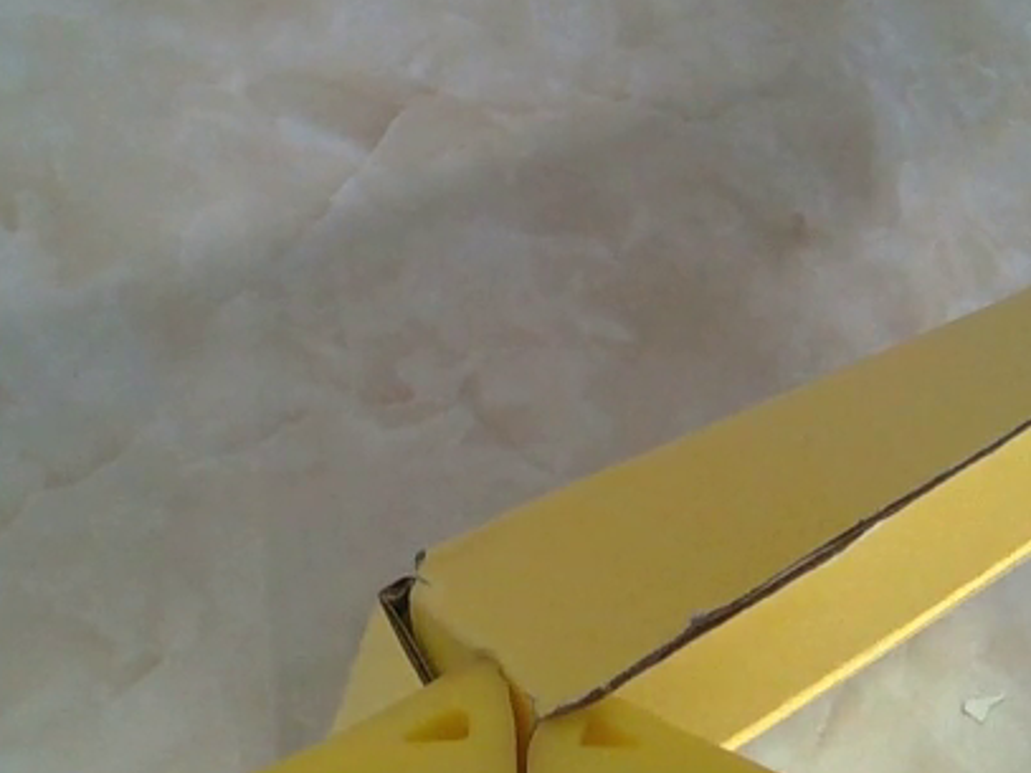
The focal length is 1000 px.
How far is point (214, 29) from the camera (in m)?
0.276
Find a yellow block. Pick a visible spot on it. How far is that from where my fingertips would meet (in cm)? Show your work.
Where the fingertips would meet: pixel (521, 737), depth ≈ 9.4 cm
Yellow block: pixel (746, 561), depth ≈ 10.1 cm
Forward = object depth - fingertip depth = 10.1 - 9.4 = 0.7 cm
Right of the fingertips ≈ 2.3 cm
Down from the fingertips ≈ -1.5 cm
Straight-line distance = √(forward² + right² + down²) = √(0.7² + 2.3² + (-1.5)²) = 2.8 cm
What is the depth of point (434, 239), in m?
0.275
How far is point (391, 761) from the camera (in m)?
0.075
